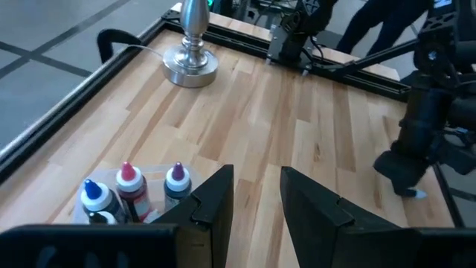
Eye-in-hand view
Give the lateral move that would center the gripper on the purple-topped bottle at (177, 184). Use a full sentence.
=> Measured left/right from the fingertips, the purple-topped bottle at (177, 184) sits 8.5 centimeters left.
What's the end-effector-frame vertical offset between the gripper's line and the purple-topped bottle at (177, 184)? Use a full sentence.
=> In the gripper's frame, the purple-topped bottle at (177, 184)'s up/down displacement from the approach line is 9.7 centimeters down.
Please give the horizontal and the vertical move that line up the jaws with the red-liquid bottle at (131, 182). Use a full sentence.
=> Centering the claw on the red-liquid bottle at (131, 182) means moving it 13.3 centimeters left and 8.6 centimeters down.
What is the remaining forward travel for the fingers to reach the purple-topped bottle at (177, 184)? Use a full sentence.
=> Only counting the approach direction, the purple-topped bottle at (177, 184) is forward of the fingertip plane by 15.4 centimeters.
